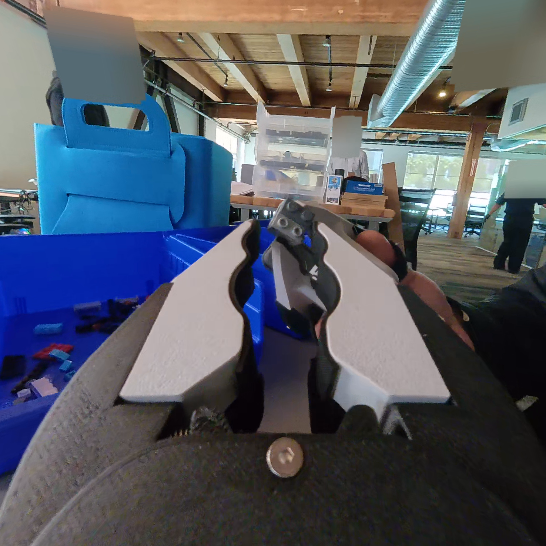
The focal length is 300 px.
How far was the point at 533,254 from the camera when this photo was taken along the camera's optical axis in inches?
166.44

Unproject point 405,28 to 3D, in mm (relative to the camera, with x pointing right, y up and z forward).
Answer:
(1404, 2587, 2962)

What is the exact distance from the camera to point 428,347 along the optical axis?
7.3 cm

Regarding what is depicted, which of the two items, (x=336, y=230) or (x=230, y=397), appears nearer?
(x=230, y=397)

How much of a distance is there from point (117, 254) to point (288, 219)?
38.9 centimetres

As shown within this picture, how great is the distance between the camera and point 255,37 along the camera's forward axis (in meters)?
4.670

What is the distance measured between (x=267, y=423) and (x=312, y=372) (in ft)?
0.273

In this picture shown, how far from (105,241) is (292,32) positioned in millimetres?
4003

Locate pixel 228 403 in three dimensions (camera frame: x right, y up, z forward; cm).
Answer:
(-1.1, -3.3, 7.8)

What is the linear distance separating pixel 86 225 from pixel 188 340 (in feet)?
1.913

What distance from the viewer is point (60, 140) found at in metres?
0.530

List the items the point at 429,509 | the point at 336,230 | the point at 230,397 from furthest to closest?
the point at 336,230 > the point at 230,397 > the point at 429,509

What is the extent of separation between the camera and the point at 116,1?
11.201 feet

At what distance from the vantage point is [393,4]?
284.8 cm

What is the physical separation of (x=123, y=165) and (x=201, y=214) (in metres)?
0.155

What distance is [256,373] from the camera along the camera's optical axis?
11.69 inches

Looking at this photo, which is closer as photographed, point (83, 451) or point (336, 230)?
point (83, 451)

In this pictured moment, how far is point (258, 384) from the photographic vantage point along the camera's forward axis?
0.292 m

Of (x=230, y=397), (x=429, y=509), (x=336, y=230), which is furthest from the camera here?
(x=336, y=230)

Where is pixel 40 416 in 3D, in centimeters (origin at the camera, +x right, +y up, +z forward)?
(-13.8, -8.5, 18.9)

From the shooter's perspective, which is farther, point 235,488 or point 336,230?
point 336,230

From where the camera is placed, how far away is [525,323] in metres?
0.318

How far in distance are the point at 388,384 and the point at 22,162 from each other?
16.681 feet
